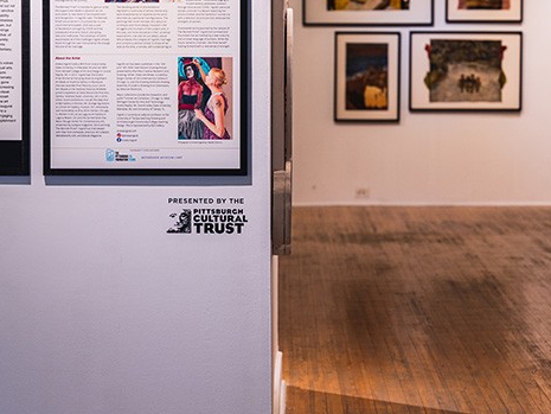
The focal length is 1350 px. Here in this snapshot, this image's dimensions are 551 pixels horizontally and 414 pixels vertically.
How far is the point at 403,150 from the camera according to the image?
1321 cm

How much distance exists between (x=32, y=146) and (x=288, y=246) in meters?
0.94

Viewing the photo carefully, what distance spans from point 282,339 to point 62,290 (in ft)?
9.58

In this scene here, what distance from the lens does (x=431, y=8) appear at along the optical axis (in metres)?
13.1

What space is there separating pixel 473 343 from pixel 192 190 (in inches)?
124

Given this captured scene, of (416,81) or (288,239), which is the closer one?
(288,239)

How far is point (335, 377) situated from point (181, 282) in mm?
2116

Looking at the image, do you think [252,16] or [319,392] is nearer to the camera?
[252,16]

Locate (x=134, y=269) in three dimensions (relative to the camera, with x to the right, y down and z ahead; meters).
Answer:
(-0.48, 0.21, 4.63)

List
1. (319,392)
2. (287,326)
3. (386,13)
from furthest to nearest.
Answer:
(386,13) → (287,326) → (319,392)

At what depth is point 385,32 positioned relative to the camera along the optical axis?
43.1 feet

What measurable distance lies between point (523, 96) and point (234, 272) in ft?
29.4

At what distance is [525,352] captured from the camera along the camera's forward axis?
713cm

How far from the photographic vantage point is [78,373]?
15.3 feet

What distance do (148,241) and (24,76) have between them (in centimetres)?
70

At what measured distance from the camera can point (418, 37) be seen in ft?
43.1

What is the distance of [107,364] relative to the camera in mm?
4661

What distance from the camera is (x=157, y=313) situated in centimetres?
465

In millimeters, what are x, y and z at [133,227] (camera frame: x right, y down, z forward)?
(-485, 68, 4620)

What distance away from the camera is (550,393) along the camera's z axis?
20.7 feet

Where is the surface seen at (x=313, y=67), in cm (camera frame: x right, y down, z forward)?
(37, -136, 1317)

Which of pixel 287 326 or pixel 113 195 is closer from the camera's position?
pixel 113 195

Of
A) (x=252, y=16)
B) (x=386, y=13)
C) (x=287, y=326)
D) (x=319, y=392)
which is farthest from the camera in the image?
(x=386, y=13)
